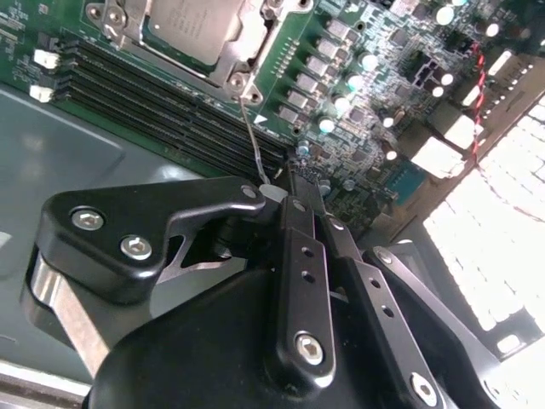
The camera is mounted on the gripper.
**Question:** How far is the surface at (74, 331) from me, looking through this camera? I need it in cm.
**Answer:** Approximately 6.8 centimetres

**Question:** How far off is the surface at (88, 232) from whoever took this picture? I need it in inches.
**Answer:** Approximately 2.7 inches

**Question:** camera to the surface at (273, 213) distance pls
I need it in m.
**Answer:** Approximately 0.120 metres

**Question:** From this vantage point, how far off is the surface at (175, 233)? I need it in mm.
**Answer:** Approximately 89 millimetres

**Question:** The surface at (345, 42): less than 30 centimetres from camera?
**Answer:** Yes

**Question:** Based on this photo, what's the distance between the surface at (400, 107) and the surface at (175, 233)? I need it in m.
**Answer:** Approximately 0.162 metres

